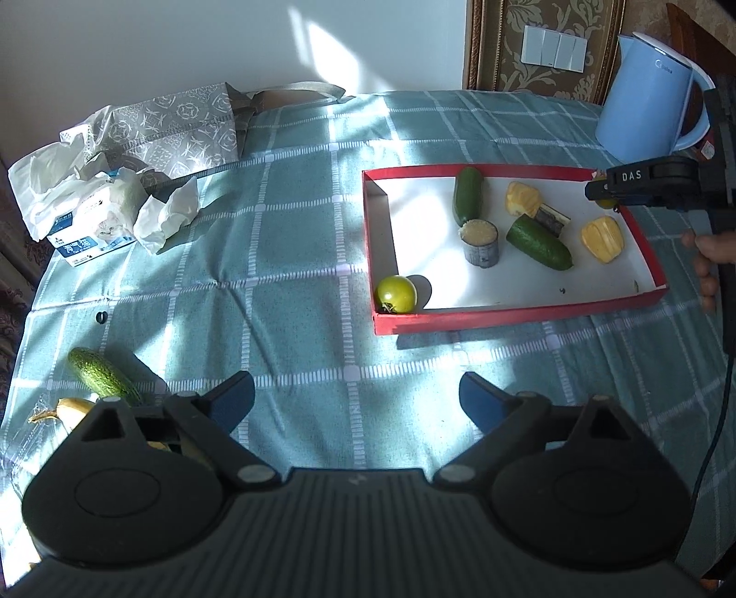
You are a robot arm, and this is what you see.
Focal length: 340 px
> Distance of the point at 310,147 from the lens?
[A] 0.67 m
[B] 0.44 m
B
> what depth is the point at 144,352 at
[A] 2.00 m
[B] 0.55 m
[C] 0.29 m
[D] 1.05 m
C
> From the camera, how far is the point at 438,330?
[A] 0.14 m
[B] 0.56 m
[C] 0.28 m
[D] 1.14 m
C
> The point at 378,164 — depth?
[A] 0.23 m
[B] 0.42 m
B
